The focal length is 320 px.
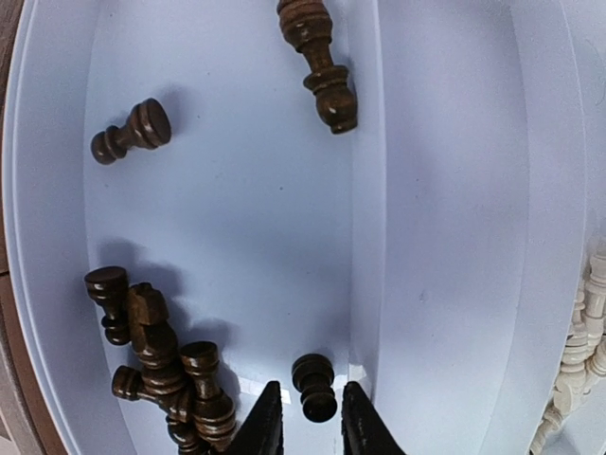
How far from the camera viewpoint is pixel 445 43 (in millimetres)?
105

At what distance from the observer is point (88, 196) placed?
0.325ft

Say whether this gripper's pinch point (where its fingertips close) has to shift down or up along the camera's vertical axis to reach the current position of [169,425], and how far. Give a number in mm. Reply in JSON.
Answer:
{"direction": "down", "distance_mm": 25}

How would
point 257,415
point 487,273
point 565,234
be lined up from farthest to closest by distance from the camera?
point 487,273 → point 565,234 → point 257,415

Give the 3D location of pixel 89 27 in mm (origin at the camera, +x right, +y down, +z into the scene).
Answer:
(-83, -75, 87)

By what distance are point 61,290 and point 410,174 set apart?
0.418 feet

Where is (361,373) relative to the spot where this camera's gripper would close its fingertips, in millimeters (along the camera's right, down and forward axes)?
(18, 0, 16)

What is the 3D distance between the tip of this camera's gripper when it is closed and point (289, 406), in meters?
0.030

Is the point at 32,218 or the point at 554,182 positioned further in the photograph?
the point at 554,182

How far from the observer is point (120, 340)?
97 mm

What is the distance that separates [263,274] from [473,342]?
3.71 inches

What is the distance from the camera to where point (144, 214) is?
102 mm

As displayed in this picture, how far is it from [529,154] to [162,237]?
149 mm

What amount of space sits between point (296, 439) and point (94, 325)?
0.096m

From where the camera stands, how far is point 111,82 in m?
0.095

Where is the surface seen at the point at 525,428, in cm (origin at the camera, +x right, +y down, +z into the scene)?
(9.9, 9.3, 10.2)

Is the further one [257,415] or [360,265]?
[360,265]

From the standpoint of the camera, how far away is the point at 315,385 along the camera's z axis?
98 mm

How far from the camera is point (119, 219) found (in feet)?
0.331

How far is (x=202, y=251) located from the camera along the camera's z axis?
105mm

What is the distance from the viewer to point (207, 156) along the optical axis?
10.2cm

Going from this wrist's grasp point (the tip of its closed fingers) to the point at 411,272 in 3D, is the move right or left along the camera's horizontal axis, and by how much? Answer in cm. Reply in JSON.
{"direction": "right", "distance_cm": 3.6}

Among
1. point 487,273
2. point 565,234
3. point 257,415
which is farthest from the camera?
point 487,273

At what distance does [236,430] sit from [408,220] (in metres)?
0.103

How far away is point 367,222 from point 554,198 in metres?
0.079

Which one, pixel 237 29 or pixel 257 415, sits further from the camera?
pixel 237 29

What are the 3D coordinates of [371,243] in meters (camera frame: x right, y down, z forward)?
(0.020, 0.006, 0.101)
